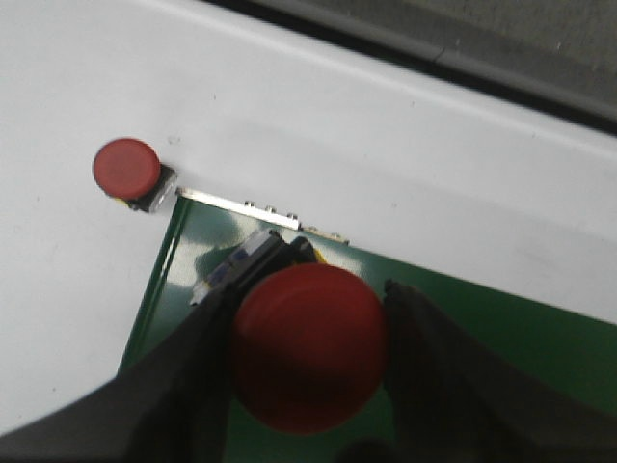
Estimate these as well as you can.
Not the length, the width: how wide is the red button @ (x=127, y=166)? 4 centimetres
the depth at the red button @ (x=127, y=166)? 28 centimetres
